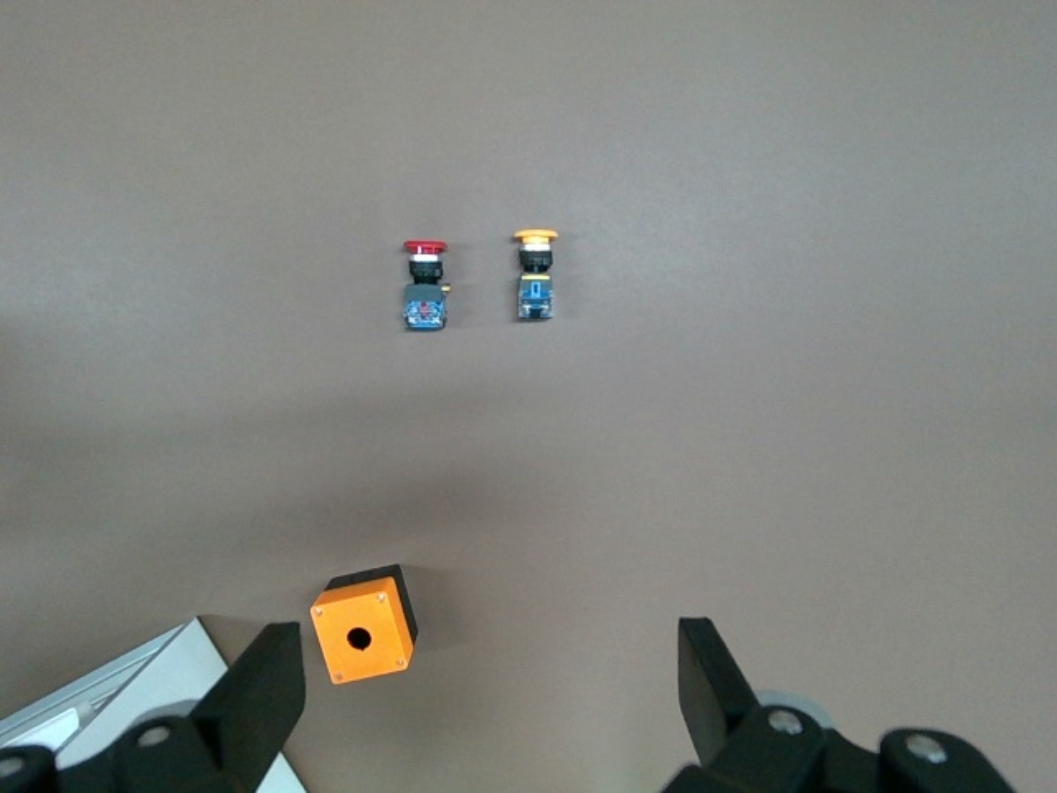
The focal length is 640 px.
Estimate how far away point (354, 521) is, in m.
0.626
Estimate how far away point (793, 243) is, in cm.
58.9
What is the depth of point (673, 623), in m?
0.648
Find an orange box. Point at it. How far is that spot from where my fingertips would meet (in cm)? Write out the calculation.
Where the fingertips would meet: pixel (490, 631), depth ≈ 16.4 cm
Orange box: pixel (360, 615), depth ≈ 57.6 cm
Ahead = object depth - fingertip depth = 57.6 - 16.4 = 41.2 cm
Right of the fingertips ≈ -14.5 cm
Down from the fingertips ≈ 13.6 cm
Straight-line distance = √(ahead² + right² + down²) = √(41.2² + (-14.5)² + 13.6²) = 45.7 cm
